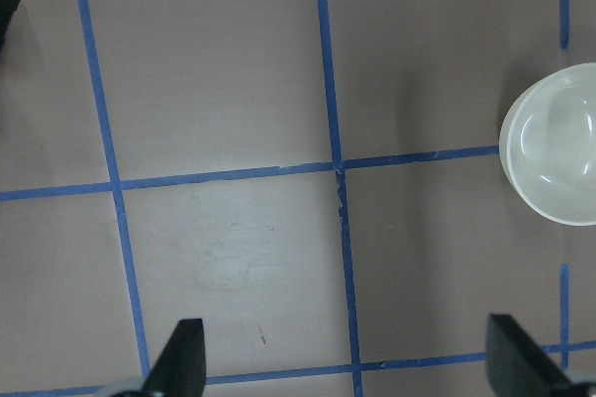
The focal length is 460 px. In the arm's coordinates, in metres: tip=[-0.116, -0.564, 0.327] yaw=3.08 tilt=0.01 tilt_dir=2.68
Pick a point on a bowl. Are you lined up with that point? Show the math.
Bowl: at (559, 134)
Spot straight below the gripper: (316, 178)
Offset right in the image ~ 0.258 m
Offset up in the image ~ 0.042 m
Image right, in the arm's axes = (cos(yaw), sin(yaw)) = (cos(3.08), sin(3.08)) = (-0.998, 0.062)
Image up, in the arm's axes = (-sin(yaw), cos(yaw)) = (-0.062, -0.998)
Move = offset right * image right + offset up * image up = 0.258 * (-0.998, 0.062) + 0.042 * (-0.062, -0.998) = (-0.260, -0.026) m
New position = tip + move = (-0.116, -0.564) + (-0.260, -0.026) = (-0.376, -0.590) m
Distance to move = sqrt((-0.260)**2 + (-0.026)**2) = 0.261 m
Lined up (within 0.02 m)? 0.261 >= 0.02, so no
